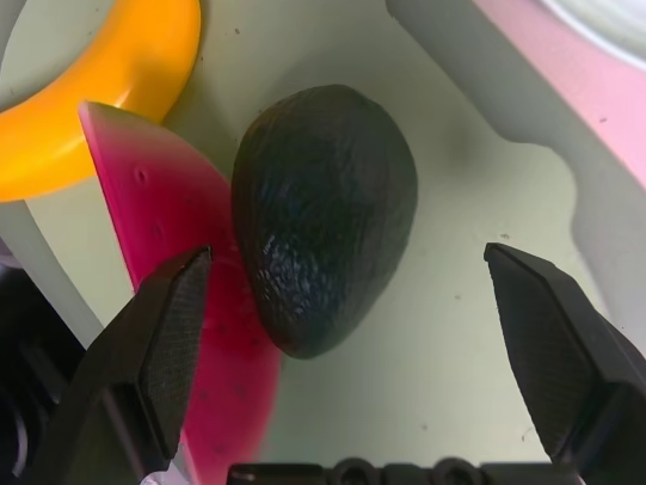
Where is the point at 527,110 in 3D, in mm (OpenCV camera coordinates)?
(69, -44, 158)

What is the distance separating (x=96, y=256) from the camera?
21.7 cm

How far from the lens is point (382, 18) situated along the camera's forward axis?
0.545ft

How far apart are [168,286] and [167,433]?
0.095 ft

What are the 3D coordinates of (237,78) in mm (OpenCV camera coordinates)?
(-34, -66, 185)

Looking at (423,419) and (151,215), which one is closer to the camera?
(151,215)

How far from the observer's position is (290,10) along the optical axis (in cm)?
17.5

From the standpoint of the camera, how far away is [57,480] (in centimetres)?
6.3

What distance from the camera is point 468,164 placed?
166mm

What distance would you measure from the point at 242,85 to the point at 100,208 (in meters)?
0.089

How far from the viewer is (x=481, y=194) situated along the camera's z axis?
0.545ft

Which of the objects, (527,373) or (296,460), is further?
(296,460)

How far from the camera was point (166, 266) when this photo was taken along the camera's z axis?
0.353ft

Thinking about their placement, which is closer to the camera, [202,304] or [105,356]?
[105,356]

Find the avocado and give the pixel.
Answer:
(324, 233)

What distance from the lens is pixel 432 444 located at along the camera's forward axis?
0.608 feet

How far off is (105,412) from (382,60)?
14.4 centimetres
